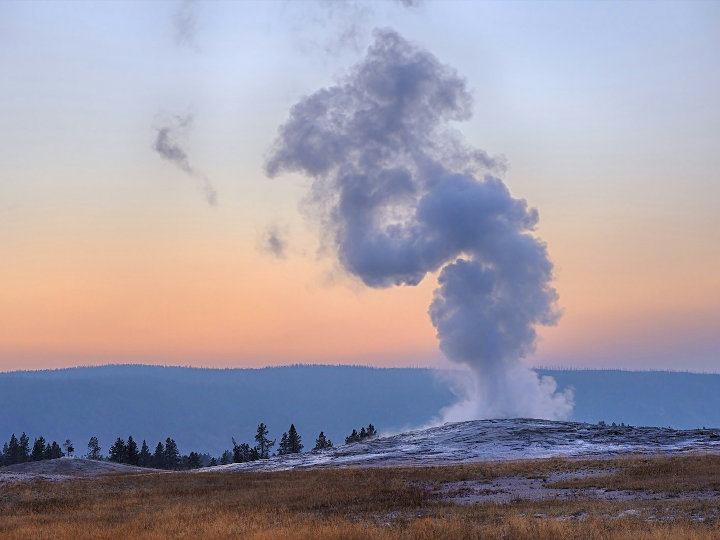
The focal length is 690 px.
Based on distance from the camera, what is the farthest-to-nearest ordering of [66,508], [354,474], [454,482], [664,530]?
[354,474] > [454,482] > [66,508] > [664,530]

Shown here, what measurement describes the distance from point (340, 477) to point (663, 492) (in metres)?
25.4

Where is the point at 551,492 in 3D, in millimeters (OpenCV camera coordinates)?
(10354, 12018, 37099)

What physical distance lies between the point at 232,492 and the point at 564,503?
21868 mm

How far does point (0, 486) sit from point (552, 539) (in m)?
43.5

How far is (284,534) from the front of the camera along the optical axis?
2329cm

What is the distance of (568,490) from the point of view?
37490 mm

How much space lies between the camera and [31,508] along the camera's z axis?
36.2m

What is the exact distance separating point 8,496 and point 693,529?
3887cm

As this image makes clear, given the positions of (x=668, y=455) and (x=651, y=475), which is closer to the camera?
(x=651, y=475)

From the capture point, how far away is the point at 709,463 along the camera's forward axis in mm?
45288

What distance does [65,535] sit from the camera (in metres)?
25.1

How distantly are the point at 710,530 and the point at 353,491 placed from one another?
22229 millimetres

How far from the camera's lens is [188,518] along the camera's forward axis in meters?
29.2

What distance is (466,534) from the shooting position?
22761 millimetres

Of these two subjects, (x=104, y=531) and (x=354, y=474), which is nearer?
(x=104, y=531)

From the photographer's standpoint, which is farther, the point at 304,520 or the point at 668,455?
the point at 668,455

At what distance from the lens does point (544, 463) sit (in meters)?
54.9

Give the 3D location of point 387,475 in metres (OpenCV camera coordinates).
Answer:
(2.11, 15.40, 51.69)

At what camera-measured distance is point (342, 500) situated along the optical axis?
3579 centimetres

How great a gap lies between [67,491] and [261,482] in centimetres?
1349

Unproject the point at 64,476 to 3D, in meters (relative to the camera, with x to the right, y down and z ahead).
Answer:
(-28.01, 19.63, 65.78)

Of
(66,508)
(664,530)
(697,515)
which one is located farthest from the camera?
(66,508)
